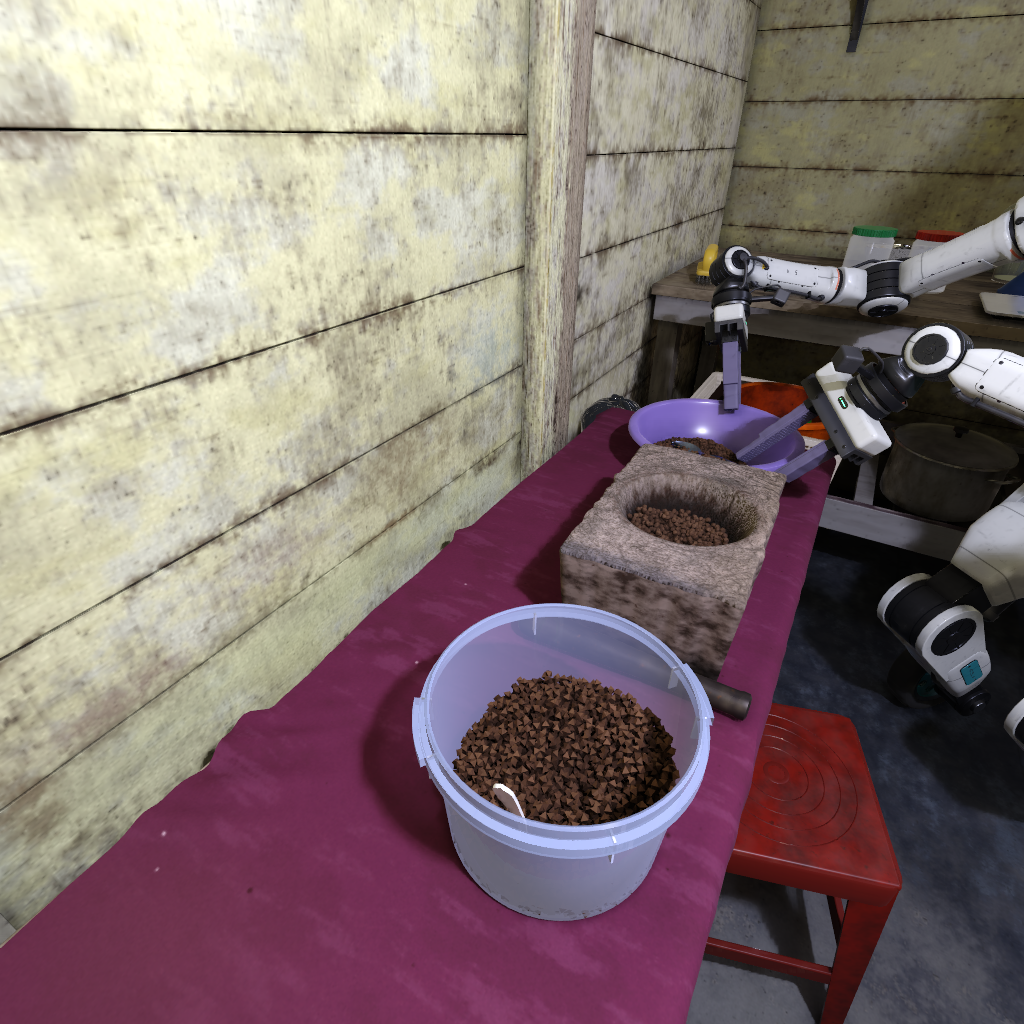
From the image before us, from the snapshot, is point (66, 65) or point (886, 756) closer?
point (66, 65)

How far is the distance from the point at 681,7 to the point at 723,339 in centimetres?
75.6

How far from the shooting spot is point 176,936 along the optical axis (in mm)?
420

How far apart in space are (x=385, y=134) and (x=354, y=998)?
734mm

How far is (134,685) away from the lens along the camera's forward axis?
52.8 centimetres

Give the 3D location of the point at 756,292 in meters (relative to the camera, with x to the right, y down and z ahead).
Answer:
(0.597, -0.536, 1.446)

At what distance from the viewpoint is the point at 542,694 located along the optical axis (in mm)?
522

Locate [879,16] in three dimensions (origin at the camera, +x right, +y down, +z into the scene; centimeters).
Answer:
(98.1, -132.3, 158.1)

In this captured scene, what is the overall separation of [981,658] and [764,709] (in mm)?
795

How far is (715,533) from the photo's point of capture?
70.6 centimetres

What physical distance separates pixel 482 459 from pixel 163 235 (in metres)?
0.574

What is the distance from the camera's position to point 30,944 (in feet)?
1.358

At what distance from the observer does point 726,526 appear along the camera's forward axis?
708mm

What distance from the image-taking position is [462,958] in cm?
41.0

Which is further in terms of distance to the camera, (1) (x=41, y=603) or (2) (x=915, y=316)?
(2) (x=915, y=316)

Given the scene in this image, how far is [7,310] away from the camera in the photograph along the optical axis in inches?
14.79

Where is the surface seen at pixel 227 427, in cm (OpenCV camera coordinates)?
(-25.8, -7.7, 53.7)

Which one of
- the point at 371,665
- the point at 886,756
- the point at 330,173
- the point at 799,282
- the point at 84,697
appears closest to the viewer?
the point at 84,697

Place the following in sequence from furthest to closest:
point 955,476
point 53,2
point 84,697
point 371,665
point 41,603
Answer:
point 955,476
point 371,665
point 84,697
point 41,603
point 53,2

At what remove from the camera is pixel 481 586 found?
0.747 meters

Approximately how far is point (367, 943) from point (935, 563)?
1.991 metres

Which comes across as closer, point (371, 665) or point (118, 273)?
point (118, 273)

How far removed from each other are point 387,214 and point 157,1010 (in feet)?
2.276
